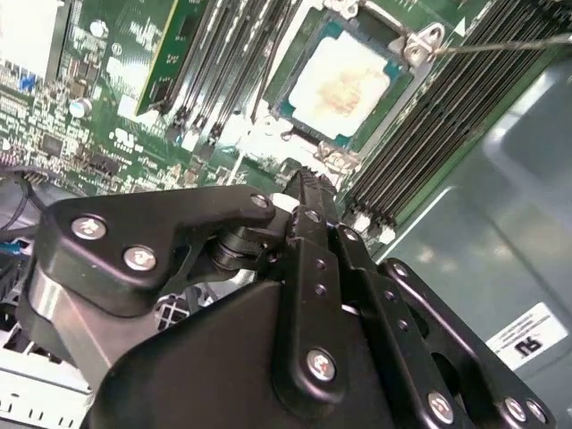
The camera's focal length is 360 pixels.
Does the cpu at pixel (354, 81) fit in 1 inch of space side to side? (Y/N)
N
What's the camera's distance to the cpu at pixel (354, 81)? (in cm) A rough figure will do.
about 18 centimeters
